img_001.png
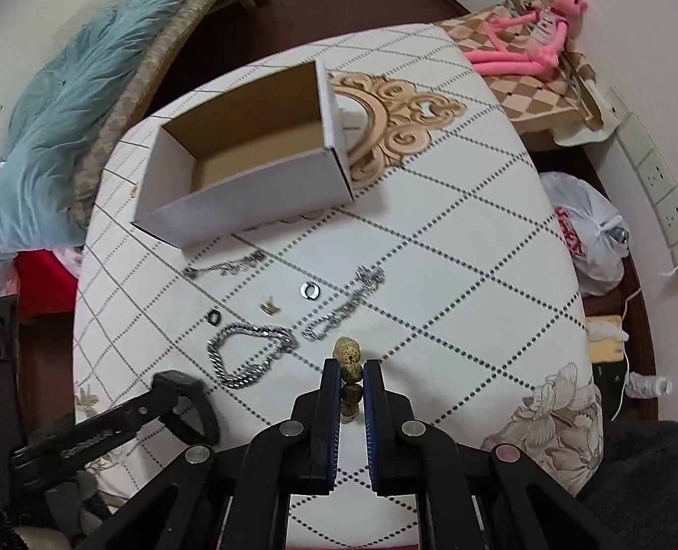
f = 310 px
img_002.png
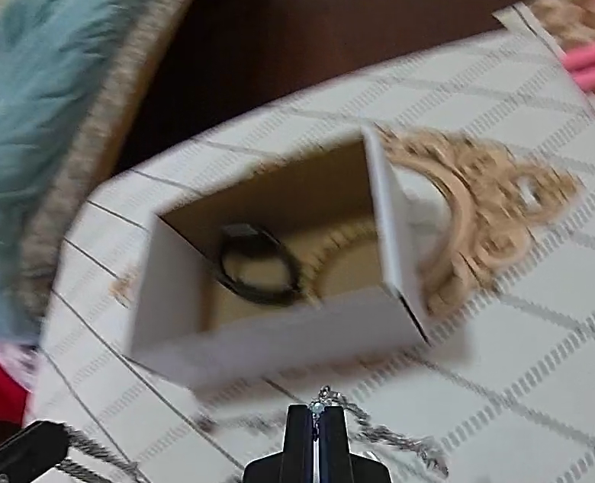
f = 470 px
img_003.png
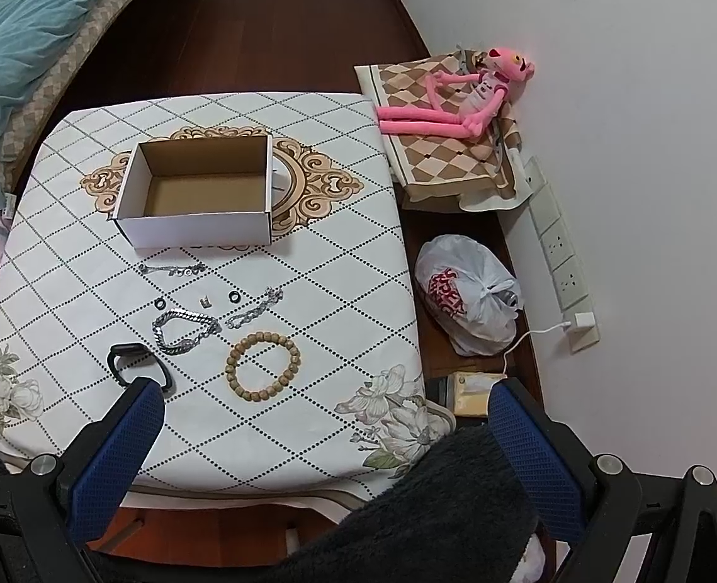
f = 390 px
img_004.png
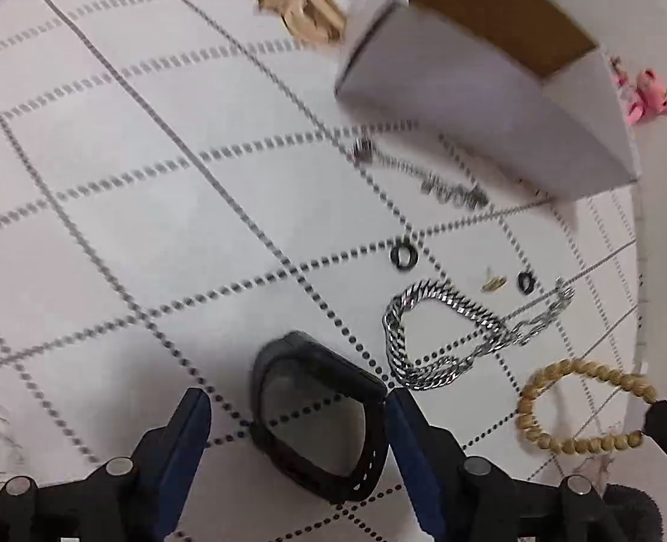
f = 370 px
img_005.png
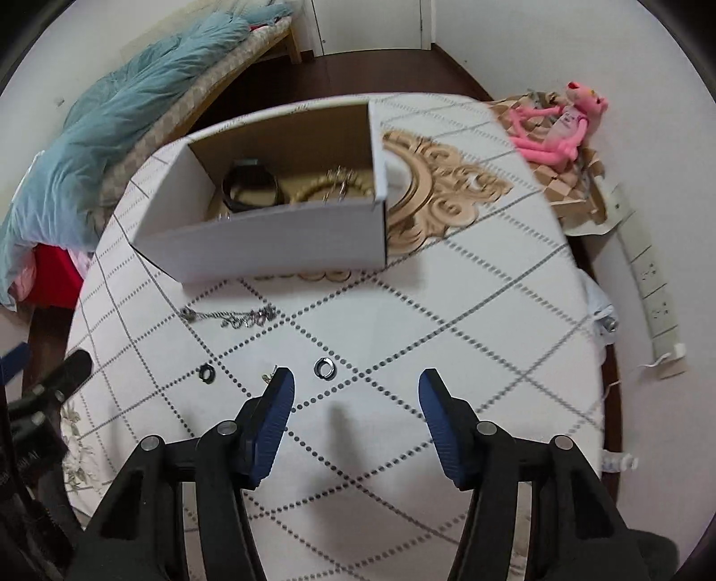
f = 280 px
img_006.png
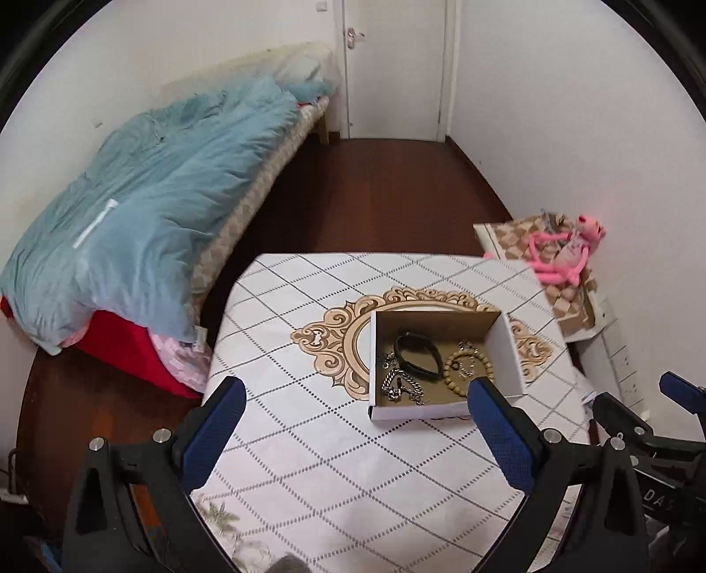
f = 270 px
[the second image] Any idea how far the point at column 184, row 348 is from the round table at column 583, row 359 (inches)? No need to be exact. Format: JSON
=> {"estimate_in": 9}
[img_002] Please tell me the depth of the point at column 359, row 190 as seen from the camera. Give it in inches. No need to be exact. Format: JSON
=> {"estimate_in": 13}
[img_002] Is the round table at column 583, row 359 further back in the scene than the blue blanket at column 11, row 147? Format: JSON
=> {"estimate": false}
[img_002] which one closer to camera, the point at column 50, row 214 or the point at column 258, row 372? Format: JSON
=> {"estimate": "point at column 258, row 372"}
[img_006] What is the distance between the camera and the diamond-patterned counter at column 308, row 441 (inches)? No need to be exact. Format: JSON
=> {"estimate_in": 12}
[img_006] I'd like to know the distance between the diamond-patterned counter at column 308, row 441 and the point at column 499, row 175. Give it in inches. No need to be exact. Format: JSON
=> {"estimate_in": 62}
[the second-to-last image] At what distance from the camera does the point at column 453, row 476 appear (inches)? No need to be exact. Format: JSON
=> {"estimate_in": 3}
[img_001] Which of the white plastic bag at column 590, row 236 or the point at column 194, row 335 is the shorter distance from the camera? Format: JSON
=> {"estimate": "point at column 194, row 335"}
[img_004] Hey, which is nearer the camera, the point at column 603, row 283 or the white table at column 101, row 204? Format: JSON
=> {"estimate": "white table at column 101, row 204"}
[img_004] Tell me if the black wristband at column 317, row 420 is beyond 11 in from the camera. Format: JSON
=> {"estimate": false}
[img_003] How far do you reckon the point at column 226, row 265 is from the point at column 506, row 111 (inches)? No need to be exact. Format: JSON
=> {"estimate_in": 30}
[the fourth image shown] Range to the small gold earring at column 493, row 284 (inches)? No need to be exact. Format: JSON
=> {"estimate_in": 7}
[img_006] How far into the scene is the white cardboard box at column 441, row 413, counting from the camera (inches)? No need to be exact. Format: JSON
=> {"estimate_in": 11}
